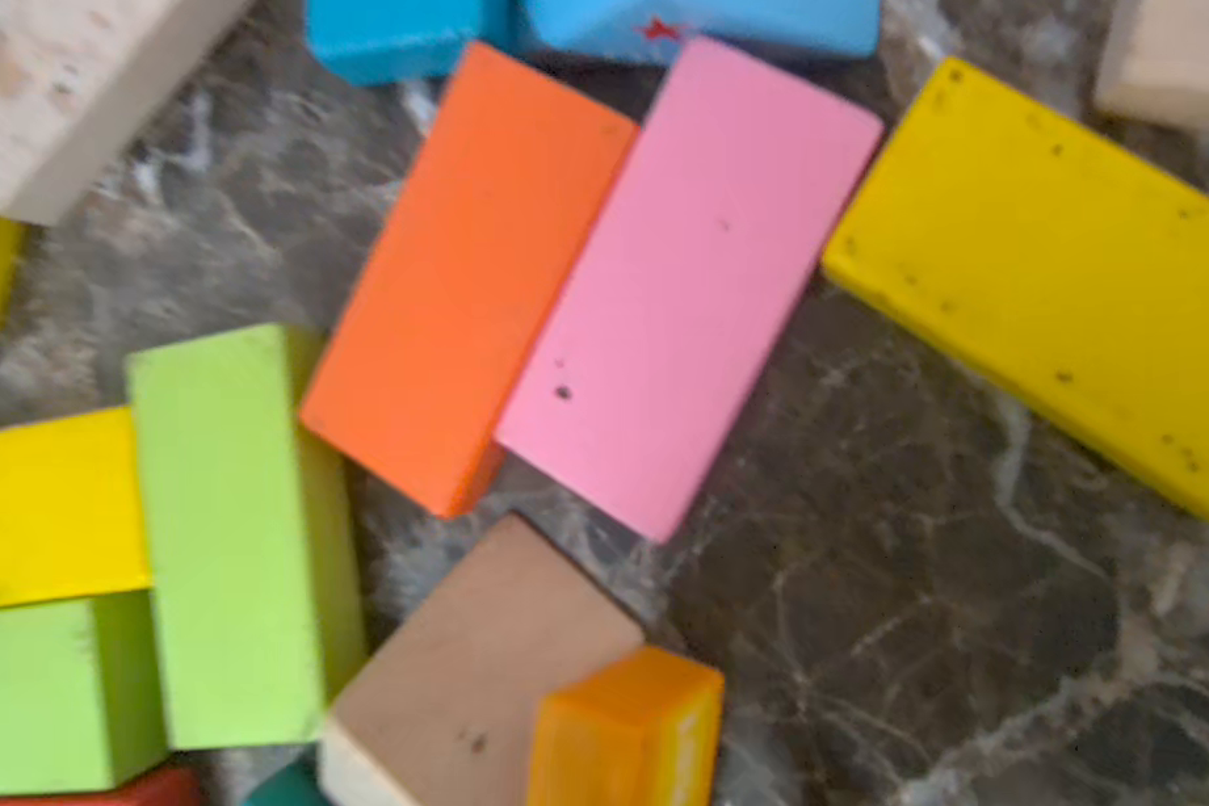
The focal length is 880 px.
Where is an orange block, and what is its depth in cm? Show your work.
Pixel: (525, 151)
Endpoints: (380, 475), (561, 85)
Size in pixels = sqrt((561 - 380)**2 + (475 - 85)**2) = 430 px
Real size ~ 6.0 cm
Depth = focal length * real size / size in pixels = 880 * 6.0 / 430 = 12.3 cm
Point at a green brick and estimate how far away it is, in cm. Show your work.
Pixel: (246, 485)
Endpoints: (150, 548), (351, 526)
Size in pixels = sqrt((351 - 150)**2 + (548 - 526)**2) = 202 px
Real size ~ 3.3 cm
Depth = focal length * real size / size in pixels = 880 * 3.3 / 202 = 14.4 cm
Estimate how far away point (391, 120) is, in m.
0.150
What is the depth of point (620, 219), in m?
0.123
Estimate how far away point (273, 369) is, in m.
0.138
